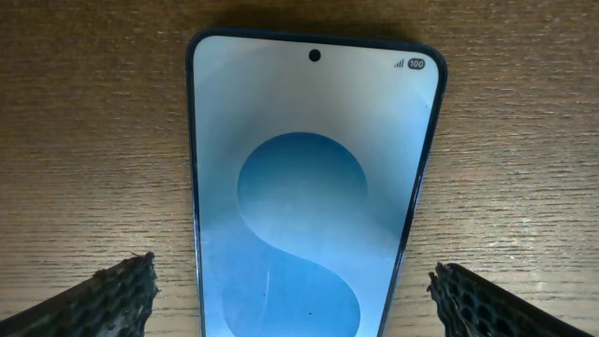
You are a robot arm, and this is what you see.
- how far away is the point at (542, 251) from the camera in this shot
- around 4.5 in
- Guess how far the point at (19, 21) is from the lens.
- around 3.8 in
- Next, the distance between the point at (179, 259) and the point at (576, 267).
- around 6.3 in
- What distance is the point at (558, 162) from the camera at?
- around 4.1 in
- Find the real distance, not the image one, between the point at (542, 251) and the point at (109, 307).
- around 5.8 in
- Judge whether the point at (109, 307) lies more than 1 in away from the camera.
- yes
